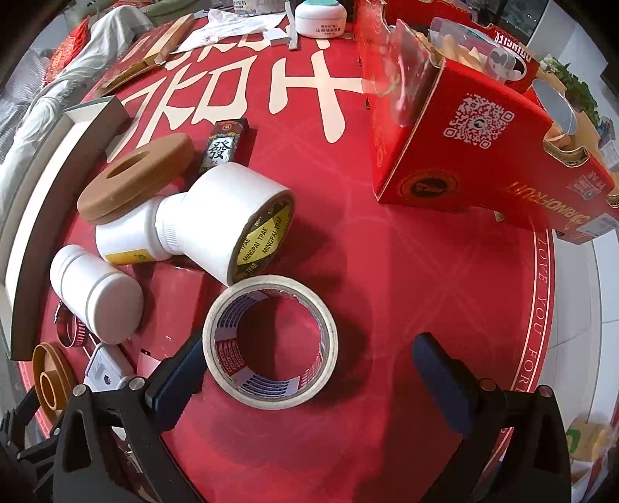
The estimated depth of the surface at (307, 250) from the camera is 12 centimeters.
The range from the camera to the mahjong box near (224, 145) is 13 centimeters.
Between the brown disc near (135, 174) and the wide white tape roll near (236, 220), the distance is 7 centimeters.
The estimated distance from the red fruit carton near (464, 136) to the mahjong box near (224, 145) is 13 centimeters.
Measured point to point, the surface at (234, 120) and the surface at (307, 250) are 10 centimeters apart.
